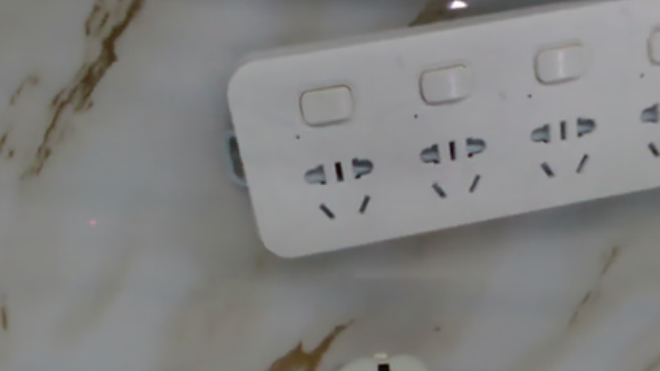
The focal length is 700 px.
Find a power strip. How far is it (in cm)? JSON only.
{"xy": [474, 118], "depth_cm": 25.3}
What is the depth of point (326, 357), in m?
0.311
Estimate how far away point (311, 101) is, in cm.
24.1
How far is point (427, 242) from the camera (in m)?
0.299
